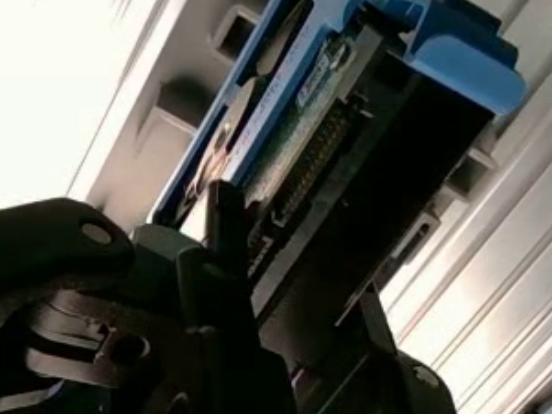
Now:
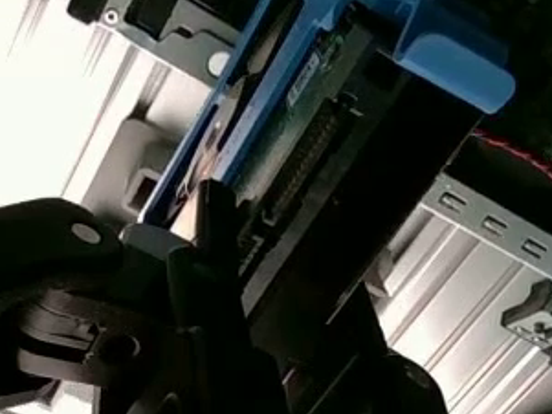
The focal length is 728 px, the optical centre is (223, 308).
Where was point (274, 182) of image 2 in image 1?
moved
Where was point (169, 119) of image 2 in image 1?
out of view
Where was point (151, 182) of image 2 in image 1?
[240, 29]
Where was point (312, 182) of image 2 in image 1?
moved
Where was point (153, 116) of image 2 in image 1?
out of view
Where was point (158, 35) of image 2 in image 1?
out of view
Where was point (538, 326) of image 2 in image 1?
out of view
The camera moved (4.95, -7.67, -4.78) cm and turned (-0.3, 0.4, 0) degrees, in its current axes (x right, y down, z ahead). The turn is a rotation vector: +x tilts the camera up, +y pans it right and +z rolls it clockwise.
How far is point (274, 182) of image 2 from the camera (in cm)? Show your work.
In image 1: it moved, so can't triangulate
Depth: about 14.2 cm
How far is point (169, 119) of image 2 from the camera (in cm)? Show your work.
In image 1: out of view, so can't triangulate
Depth: about 45.0 cm
